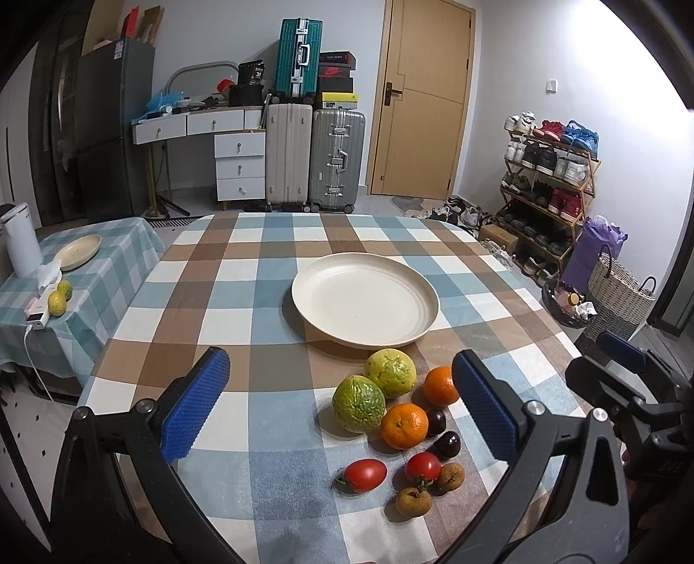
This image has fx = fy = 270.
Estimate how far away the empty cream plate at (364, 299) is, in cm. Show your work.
Physical size ≈ 22.0 cm
Edge pixels: (291, 292), (439, 310)
Size in the image = √((439 − 291)² + (310 − 292)²) = 149 px
Distance from the camera = focal length × physical size ÷ size in the image = 270 × 22.0 ÷ 149 = 39.9 cm
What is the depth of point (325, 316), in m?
0.38
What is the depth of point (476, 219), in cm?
214.2
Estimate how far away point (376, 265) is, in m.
0.48
